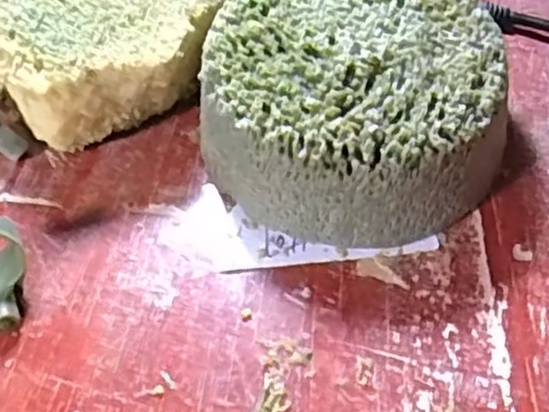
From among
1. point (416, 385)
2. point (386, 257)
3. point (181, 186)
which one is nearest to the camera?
point (416, 385)

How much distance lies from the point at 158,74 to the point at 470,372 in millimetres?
138

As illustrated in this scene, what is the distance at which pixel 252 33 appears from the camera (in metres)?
0.239

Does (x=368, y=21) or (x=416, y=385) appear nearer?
(x=416, y=385)

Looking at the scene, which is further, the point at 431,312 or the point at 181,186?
the point at 181,186

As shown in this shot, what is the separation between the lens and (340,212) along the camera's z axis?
226mm

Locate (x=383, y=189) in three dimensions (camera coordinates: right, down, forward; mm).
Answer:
(33, -5, 217)

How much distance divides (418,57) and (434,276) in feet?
0.237

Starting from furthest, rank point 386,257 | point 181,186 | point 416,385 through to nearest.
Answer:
1. point 181,186
2. point 386,257
3. point 416,385

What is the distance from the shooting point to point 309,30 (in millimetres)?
235

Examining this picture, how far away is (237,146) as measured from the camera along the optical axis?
0.744 feet

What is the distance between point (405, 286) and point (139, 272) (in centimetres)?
8.6

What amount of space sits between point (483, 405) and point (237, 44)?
13.7 cm

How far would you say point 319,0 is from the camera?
244mm

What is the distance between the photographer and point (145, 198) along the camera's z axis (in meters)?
0.256

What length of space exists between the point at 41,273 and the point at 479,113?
15.0 cm

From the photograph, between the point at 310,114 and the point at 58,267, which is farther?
the point at 58,267

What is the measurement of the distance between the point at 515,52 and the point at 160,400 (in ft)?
0.640

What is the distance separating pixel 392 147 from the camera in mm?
210

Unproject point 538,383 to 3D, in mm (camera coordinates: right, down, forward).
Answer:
(78, 53, 207)

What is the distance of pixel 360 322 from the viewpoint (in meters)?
0.224

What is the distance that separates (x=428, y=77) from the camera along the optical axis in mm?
223

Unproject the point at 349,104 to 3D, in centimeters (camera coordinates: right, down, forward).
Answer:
(2.3, -3.2, 21.9)
